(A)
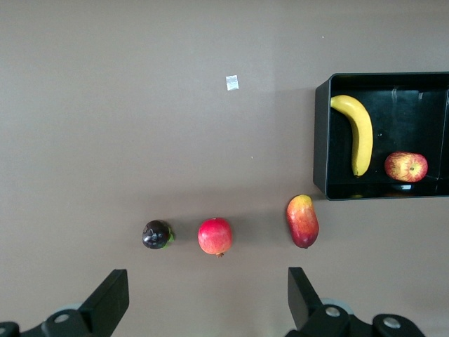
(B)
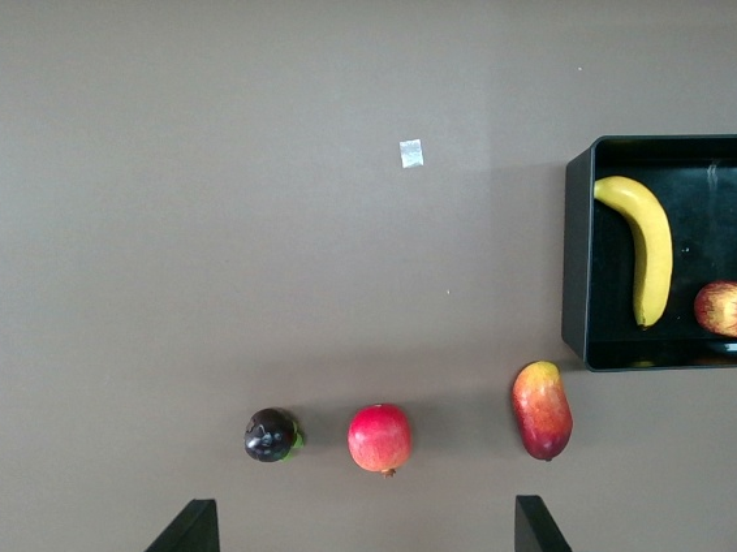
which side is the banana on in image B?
right
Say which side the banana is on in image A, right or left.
right
